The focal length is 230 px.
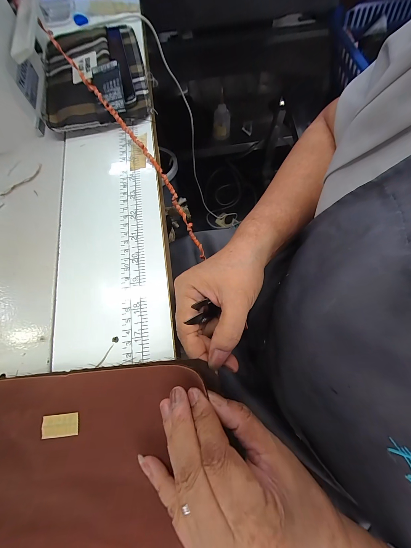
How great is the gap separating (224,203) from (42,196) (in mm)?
947

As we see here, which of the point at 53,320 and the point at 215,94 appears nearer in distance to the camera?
the point at 53,320

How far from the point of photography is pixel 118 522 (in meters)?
0.158

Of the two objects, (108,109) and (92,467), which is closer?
(92,467)

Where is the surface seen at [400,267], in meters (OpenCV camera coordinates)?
(0.121, -0.004, 0.144)

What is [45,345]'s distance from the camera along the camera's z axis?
8.10 inches

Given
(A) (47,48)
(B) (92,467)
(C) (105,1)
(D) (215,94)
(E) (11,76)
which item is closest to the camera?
(B) (92,467)

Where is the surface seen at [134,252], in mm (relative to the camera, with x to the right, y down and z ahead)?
(-71, -22, 231)

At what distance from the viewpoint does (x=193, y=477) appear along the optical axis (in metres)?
0.130

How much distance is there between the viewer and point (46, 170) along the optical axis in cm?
26.7

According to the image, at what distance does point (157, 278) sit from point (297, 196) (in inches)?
6.75

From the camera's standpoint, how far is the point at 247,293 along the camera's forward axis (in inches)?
7.72

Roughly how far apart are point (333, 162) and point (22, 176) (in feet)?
1.071

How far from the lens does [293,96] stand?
0.922m

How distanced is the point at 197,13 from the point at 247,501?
0.792 m

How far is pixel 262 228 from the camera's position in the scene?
0.739ft

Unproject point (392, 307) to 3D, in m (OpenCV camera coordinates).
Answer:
(0.116, 0.021, 0.145)

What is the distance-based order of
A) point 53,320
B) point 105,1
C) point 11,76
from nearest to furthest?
1. point 53,320
2. point 11,76
3. point 105,1

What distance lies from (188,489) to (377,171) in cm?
25.3

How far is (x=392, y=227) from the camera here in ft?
0.499

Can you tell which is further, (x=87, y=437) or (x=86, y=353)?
(x=86, y=353)

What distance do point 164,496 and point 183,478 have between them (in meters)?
0.041

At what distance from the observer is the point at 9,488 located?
0.548 feet
